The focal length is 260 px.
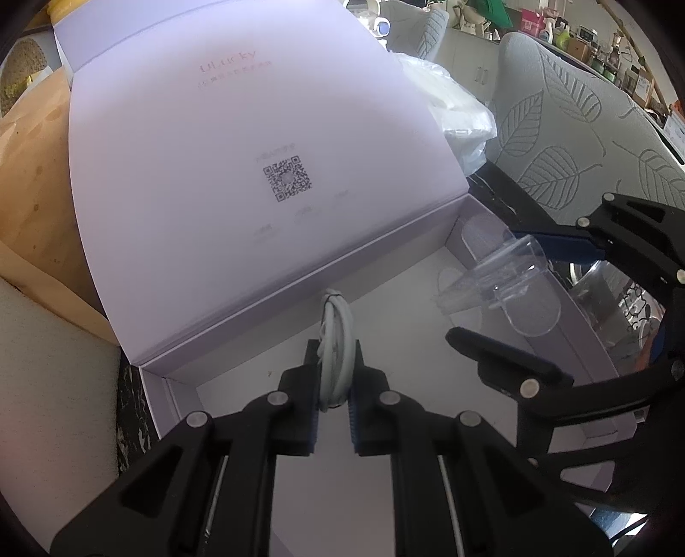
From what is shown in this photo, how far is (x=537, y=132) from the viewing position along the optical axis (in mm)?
270

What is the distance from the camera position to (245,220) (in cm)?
11.3

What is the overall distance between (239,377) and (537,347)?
207 mm

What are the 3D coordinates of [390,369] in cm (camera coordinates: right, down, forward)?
(3.5, 5.7, 15.0)

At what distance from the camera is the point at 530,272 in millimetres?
103

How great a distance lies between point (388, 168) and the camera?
0.13 m

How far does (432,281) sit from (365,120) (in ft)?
0.39

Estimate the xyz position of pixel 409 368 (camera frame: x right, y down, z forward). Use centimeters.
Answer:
(4.7, 5.7, 15.0)

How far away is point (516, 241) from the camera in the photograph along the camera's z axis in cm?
10.7

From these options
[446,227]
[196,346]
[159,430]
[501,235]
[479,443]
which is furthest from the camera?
[446,227]

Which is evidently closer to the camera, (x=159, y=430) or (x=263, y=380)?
(x=159, y=430)

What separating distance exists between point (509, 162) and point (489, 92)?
14.3 centimetres

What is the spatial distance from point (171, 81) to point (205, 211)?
3.53 inches

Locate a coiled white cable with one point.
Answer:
[336,342]

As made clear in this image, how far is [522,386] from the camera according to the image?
65 mm

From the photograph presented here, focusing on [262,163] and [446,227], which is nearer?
[262,163]

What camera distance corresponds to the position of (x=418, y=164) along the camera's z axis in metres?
0.14

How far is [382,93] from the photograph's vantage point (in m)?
0.13
